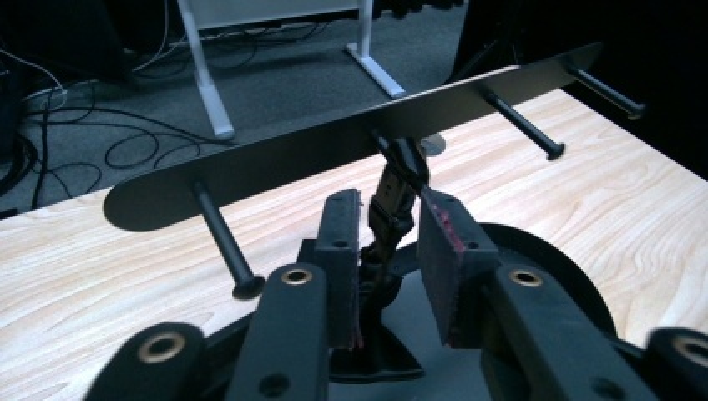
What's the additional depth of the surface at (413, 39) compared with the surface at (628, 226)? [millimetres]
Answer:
1513 mm.
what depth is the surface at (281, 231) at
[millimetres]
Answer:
332 mm.
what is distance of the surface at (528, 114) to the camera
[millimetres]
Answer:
467 mm.
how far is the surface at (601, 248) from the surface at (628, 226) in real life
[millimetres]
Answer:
49 mm.
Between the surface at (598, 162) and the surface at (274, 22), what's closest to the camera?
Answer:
The surface at (598, 162).
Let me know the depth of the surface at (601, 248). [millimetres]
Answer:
337 mm.
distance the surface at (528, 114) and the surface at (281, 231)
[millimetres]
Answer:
352 mm.
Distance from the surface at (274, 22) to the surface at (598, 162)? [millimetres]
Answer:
1742 mm.
